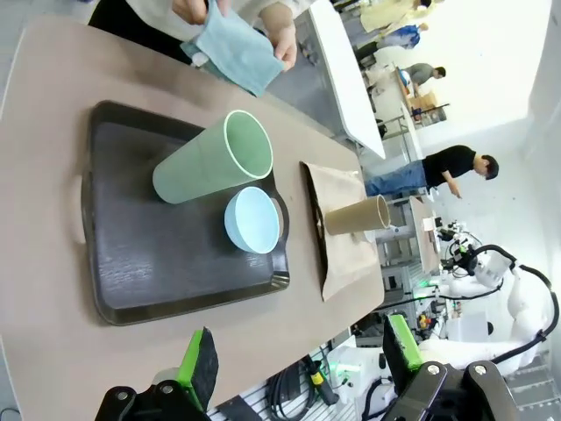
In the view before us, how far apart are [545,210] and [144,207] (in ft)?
14.899

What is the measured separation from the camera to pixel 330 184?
918 millimetres

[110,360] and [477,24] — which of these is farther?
[477,24]

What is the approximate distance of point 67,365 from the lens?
10.53 inches

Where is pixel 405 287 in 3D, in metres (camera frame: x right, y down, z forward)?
(0.971, 0.561, 2.301)

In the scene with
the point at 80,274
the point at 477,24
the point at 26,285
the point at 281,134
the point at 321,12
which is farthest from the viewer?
the point at 477,24

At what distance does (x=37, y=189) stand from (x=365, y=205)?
686 mm

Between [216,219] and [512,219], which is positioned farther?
[512,219]

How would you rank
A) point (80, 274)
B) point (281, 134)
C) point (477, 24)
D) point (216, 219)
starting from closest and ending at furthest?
point (80, 274)
point (216, 219)
point (281, 134)
point (477, 24)

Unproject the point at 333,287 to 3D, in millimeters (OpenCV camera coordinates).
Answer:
(141, 191, 819)

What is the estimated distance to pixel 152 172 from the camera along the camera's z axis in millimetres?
429

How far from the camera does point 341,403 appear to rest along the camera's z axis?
1.010 m

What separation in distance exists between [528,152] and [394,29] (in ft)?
7.840

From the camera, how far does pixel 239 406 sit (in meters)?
0.626

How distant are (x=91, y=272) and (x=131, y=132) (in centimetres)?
20.5

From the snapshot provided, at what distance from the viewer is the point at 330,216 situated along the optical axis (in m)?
0.836

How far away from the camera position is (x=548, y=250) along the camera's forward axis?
3076 mm

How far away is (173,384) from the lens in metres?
0.089

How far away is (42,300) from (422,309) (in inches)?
99.29

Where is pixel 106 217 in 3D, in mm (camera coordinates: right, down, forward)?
(-214, 3, 355)

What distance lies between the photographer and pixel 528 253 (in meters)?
3.297

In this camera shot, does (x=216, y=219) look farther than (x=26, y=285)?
Yes

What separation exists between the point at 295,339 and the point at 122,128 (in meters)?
0.515
